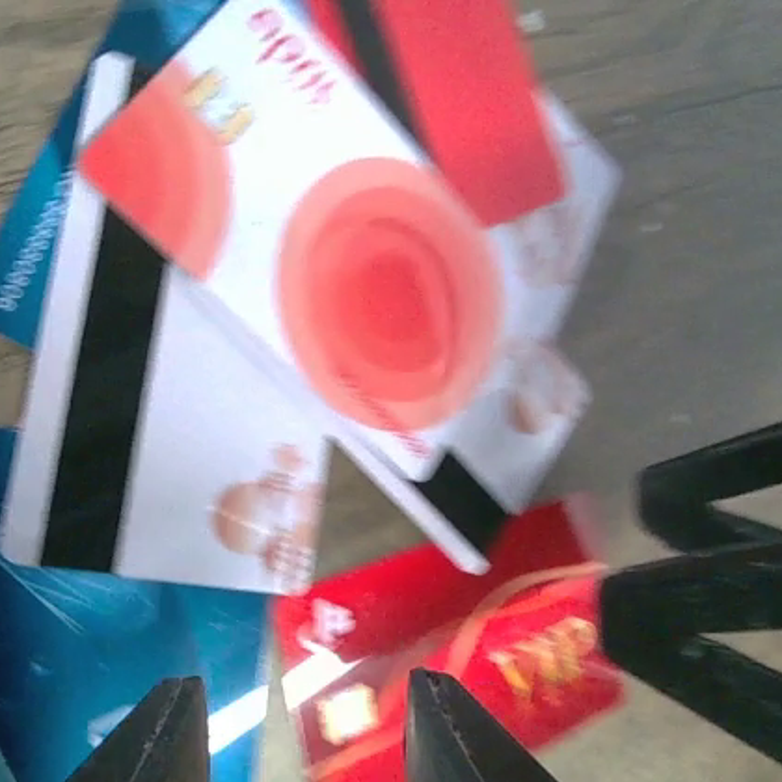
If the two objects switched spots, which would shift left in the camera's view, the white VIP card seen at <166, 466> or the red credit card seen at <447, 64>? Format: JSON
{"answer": "the red credit card"}
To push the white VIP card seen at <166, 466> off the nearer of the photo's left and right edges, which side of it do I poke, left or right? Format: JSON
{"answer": "right"}
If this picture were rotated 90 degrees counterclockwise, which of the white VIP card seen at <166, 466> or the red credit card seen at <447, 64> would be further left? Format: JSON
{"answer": "the red credit card"}
